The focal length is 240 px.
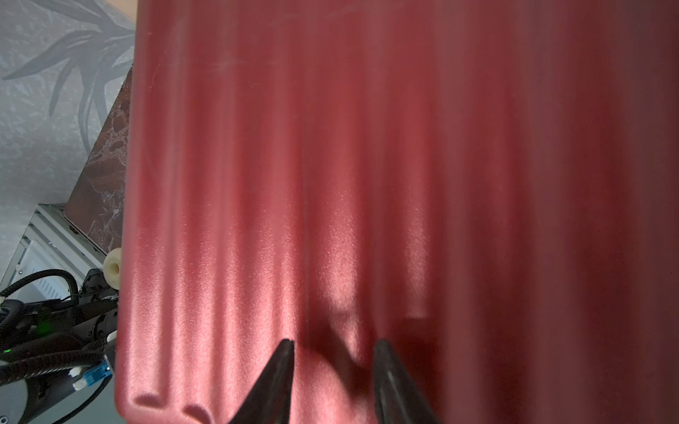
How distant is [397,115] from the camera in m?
0.106

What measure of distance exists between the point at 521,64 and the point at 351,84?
6.8cm

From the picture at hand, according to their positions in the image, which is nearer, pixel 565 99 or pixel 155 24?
pixel 565 99

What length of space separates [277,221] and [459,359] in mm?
94

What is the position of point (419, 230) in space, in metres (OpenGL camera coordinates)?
(0.037, -0.006, -0.101)

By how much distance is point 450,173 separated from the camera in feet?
0.323

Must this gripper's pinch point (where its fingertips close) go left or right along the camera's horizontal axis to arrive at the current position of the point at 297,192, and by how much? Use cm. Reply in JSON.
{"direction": "left", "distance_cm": 1.7}

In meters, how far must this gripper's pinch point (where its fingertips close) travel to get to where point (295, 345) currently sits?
0.021

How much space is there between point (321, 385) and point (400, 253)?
6.3 cm

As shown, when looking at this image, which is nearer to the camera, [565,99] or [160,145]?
[565,99]

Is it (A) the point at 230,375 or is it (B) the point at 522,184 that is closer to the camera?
(B) the point at 522,184

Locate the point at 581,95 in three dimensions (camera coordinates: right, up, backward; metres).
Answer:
(0.092, 0.041, -0.088)

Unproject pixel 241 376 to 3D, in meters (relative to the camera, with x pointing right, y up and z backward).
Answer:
(-0.042, -0.071, -0.112)

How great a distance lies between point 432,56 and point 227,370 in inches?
6.38

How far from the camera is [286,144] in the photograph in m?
0.118

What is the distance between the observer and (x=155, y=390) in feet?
0.404

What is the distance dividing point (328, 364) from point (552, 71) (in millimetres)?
141

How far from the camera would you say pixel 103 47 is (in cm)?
48.8

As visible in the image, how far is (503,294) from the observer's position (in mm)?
91

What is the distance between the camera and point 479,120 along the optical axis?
96 mm

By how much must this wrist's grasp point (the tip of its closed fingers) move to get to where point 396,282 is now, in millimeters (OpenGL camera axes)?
(27, 24, -5)

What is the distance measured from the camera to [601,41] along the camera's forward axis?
0.088 meters

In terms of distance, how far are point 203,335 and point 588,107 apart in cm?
18.6

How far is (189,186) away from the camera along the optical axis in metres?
0.130

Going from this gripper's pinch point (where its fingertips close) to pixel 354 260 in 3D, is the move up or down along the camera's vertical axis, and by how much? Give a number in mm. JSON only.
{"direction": "up", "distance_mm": 31}
